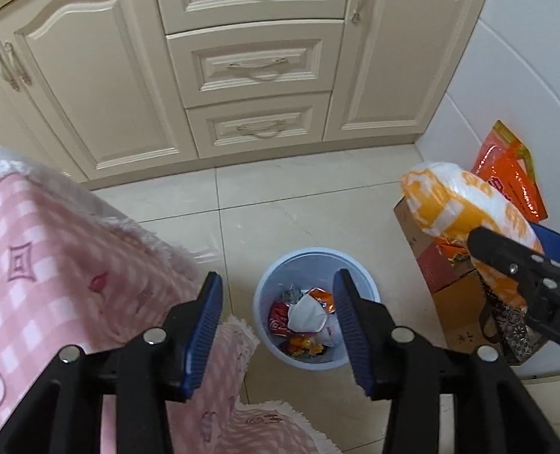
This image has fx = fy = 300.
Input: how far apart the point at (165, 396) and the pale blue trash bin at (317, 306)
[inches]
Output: approx. 27.4 inches
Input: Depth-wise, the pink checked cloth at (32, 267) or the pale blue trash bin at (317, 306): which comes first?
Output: the pink checked cloth
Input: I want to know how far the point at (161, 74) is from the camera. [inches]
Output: approx. 23.4 inches
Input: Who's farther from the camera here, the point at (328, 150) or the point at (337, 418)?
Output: the point at (328, 150)
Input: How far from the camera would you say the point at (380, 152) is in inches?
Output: approx. 41.5 inches
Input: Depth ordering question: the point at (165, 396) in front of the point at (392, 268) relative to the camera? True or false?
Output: true
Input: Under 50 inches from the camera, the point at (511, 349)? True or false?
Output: true
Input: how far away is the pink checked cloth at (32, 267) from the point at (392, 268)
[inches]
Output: approx. 35.4 inches
